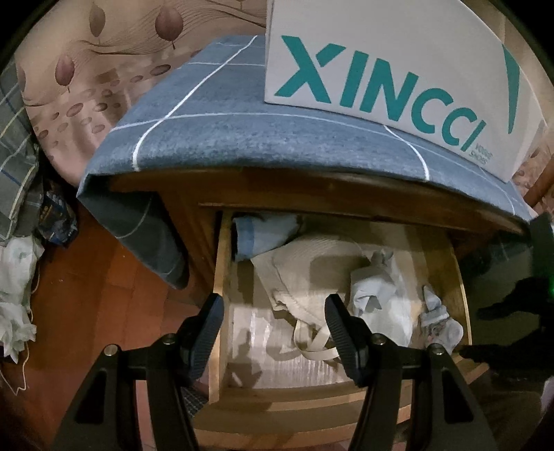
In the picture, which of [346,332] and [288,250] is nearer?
[346,332]

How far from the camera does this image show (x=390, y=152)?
3.00 inches

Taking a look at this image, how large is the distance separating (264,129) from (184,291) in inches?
20.15

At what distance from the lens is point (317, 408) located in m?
0.148

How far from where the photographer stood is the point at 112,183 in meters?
0.088

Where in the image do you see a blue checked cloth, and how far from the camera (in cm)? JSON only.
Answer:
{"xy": [242, 139], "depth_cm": 7.0}

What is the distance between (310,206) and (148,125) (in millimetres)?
125

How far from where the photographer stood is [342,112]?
0.337ft

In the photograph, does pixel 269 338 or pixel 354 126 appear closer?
pixel 354 126

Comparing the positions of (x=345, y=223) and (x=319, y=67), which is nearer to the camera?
(x=319, y=67)

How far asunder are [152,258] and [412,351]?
0.765ft

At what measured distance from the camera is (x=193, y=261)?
25.6 centimetres

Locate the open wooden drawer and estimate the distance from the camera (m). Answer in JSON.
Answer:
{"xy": [222, 278], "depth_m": 0.205}

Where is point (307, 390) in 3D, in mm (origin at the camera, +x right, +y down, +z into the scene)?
(38, 170, 194)

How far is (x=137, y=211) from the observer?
0.458 feet

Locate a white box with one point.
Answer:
(398,69)

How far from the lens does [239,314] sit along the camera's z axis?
0.250 metres

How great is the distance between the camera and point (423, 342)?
0.812ft

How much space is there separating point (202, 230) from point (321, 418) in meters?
0.203

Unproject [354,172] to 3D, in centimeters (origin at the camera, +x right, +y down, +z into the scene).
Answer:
(3.1, -2.6, 7.5)
